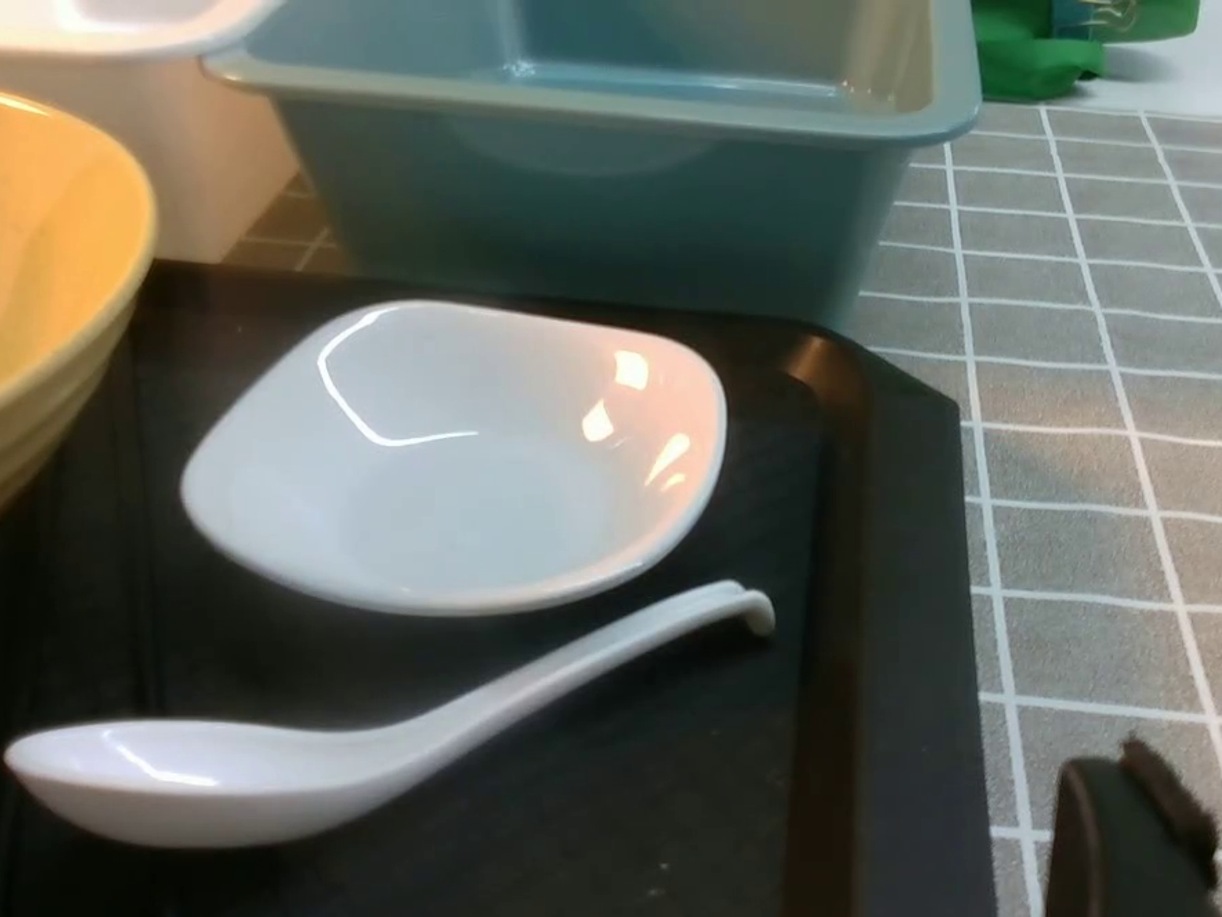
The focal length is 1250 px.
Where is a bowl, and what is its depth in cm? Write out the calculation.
Position in the image: (459, 467)
Edge pixels: (210, 429), (709, 497)
Apparent size = sqrt((709 - 210)**2 + (497 - 429)**2) = 504 px
Real size ~ 12.9 cm
Distance from the camera = focal length * real size / apparent size = 1250 * 12.9 / 504 = 32.0 cm
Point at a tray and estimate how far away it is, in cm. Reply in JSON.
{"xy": [710, 833], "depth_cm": 26.7}
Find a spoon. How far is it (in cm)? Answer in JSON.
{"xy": [158, 782], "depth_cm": 23.3}
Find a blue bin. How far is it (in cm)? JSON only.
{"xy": [594, 149], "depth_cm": 36.6}
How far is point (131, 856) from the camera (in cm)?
25.6
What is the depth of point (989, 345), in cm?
43.8
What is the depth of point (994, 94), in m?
0.62
